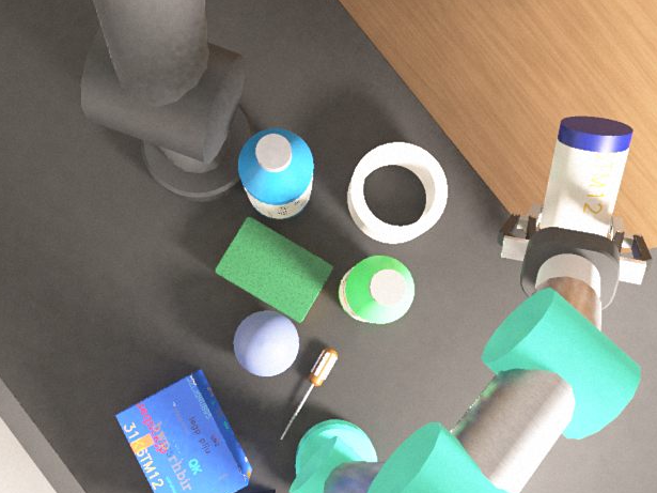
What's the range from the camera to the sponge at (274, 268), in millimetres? About 661 mm.
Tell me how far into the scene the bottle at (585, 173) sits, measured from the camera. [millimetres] I'd say 554 mm.
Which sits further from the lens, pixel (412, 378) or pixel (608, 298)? That's pixel (412, 378).
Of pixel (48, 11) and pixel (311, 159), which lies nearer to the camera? Pixel (311, 159), by the look of it.
